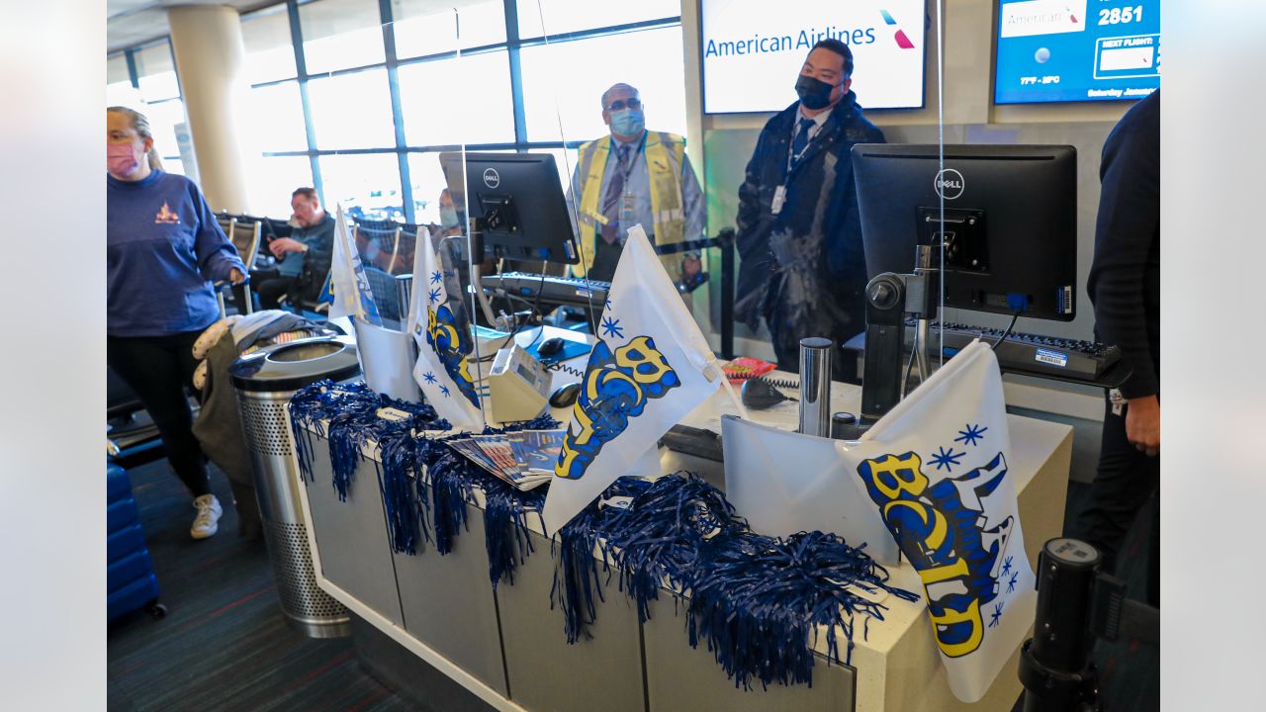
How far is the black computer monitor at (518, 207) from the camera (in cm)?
213.1
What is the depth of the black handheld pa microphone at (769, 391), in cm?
185.7
